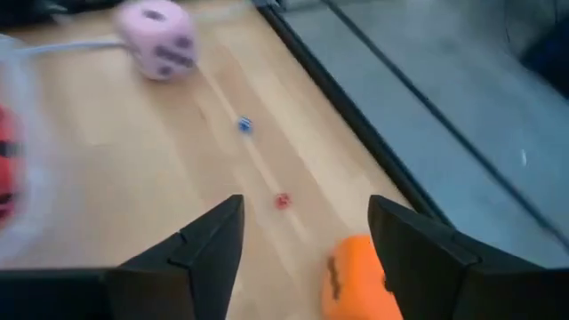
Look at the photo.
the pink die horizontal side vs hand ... left
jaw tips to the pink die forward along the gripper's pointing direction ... 31.0 cm
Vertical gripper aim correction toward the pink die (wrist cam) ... up
